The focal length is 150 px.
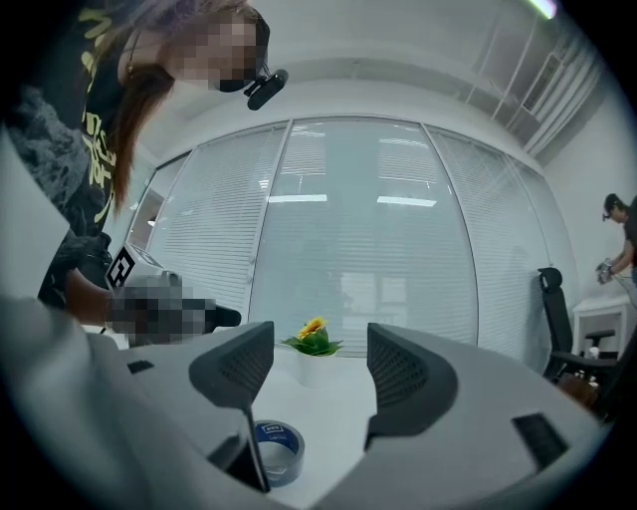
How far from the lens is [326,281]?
633 millimetres

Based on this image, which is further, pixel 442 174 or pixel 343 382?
pixel 442 174

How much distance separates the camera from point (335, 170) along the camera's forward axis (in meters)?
0.793

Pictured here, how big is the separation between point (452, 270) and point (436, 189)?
0.465 metres

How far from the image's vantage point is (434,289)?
1.850ft

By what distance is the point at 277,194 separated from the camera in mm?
787

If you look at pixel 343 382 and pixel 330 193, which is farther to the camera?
pixel 330 193

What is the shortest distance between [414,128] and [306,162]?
94.0 centimetres

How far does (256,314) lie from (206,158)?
141.1 centimetres

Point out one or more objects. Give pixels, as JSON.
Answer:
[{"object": "tape", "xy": [279, 451]}]

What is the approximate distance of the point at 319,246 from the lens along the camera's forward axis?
26.70 inches

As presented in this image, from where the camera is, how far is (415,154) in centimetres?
78.1

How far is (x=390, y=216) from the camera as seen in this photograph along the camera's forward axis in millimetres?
681

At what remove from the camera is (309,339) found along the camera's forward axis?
1.129ft

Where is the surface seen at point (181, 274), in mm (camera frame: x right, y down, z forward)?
(-848, 128, 729)

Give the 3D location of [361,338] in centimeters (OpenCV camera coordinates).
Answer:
(17.3, 34.5, 55.3)

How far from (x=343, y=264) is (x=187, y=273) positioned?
35.49 inches

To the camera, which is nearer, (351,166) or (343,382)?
(343,382)
